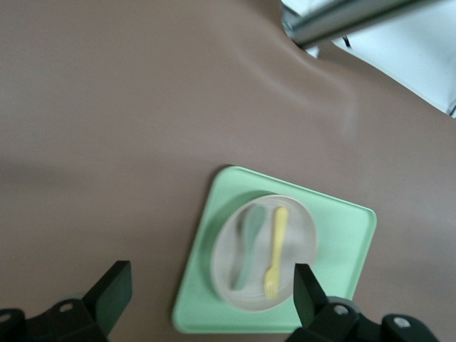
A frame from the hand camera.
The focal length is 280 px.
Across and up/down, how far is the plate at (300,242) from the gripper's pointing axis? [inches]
right by 5.1in, then down by 3.3in
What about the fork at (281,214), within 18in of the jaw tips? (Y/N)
Y
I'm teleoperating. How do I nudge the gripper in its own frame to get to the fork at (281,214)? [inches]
right by 3.6in, then down by 1.0in, then forward by 11.0in
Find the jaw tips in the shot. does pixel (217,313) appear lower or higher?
lower
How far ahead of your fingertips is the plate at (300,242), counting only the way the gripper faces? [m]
~0.305m
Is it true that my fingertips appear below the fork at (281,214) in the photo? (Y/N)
Y
